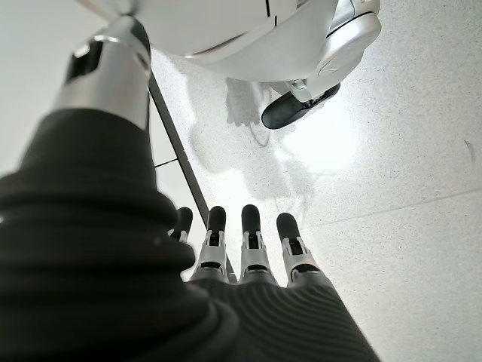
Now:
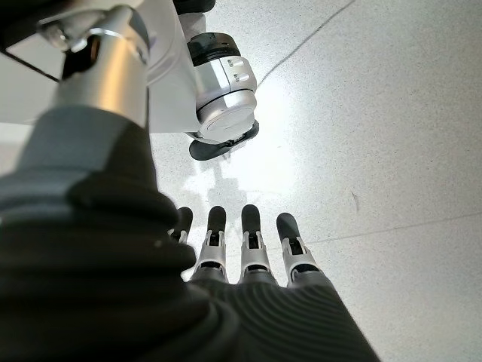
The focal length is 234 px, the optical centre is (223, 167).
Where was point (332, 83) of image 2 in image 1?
[429, 11]
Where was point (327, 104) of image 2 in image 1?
[425, 37]
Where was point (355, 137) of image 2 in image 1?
[465, 72]
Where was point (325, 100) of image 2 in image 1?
[422, 33]
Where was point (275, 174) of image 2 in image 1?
[362, 132]
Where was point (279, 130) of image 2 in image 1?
[364, 80]
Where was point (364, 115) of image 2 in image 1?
[475, 44]
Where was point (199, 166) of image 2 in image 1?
[273, 135]
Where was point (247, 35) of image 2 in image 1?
out of view
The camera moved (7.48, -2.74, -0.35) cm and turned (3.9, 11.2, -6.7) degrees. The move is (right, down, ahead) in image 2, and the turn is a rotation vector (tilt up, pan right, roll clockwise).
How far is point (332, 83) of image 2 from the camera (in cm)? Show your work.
Match in image 1: (429, 11)
Lens distortion: too large to triangulate
Depth: about 55.4 cm
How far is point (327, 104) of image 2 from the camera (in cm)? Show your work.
Match in image 1: (425, 37)
Lens distortion: too large to triangulate
Depth: about 55.9 cm
